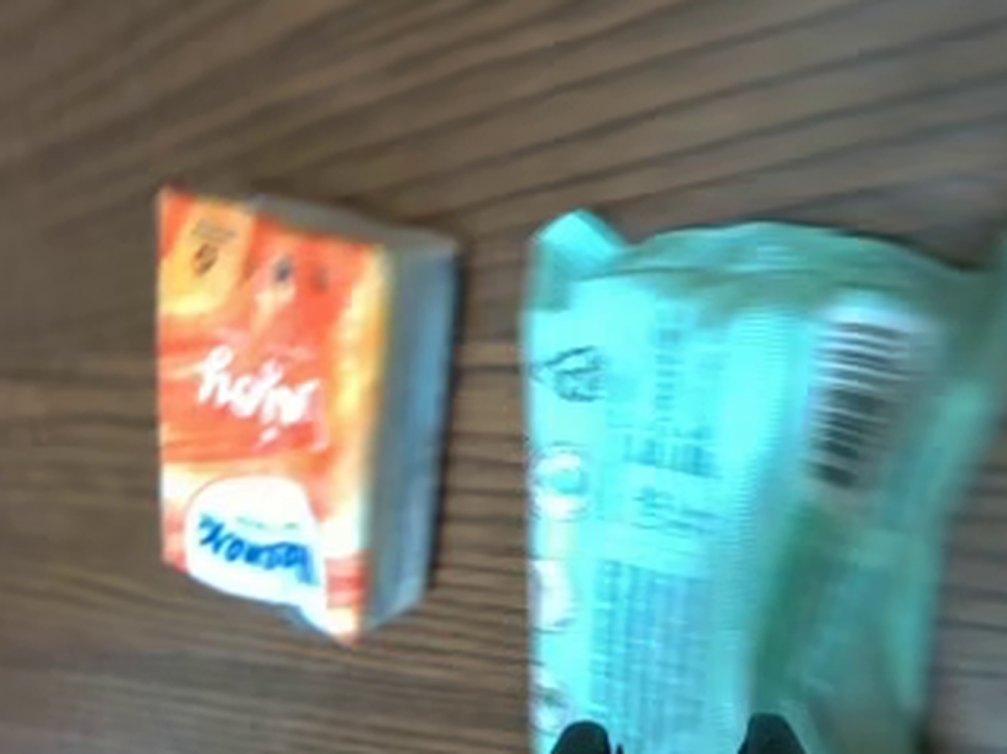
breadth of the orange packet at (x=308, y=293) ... 53 mm
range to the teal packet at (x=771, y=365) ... 150 mm
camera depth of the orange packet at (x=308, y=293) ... 173 mm
